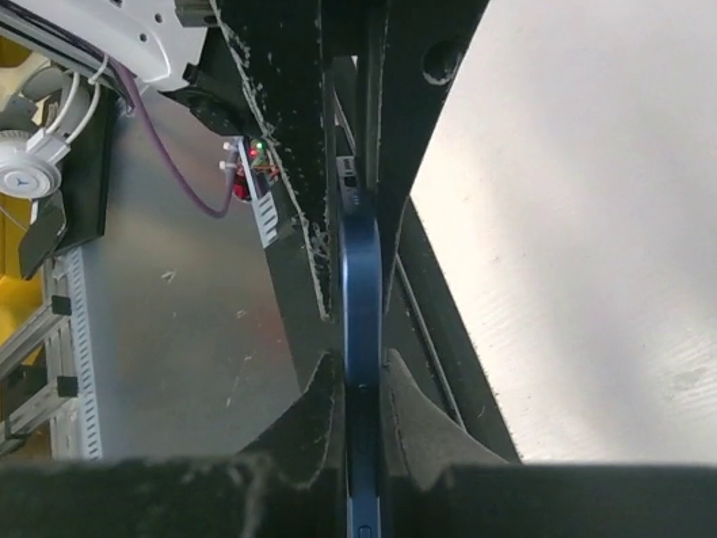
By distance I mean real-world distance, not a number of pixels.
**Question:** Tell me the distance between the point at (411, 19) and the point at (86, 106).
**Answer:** 789 millimeters

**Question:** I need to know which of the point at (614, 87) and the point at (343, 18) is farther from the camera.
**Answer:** The point at (614, 87)

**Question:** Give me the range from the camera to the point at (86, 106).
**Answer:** 761 millimeters

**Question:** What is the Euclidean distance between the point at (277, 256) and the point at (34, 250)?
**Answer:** 484 millimeters

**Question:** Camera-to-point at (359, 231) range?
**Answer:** 111 millimeters

